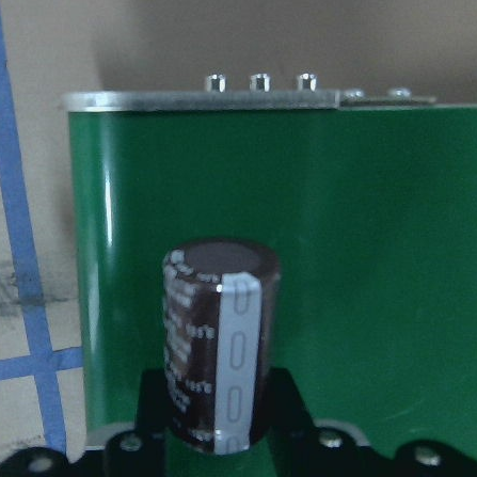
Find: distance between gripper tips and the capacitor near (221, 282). around 2.3 in
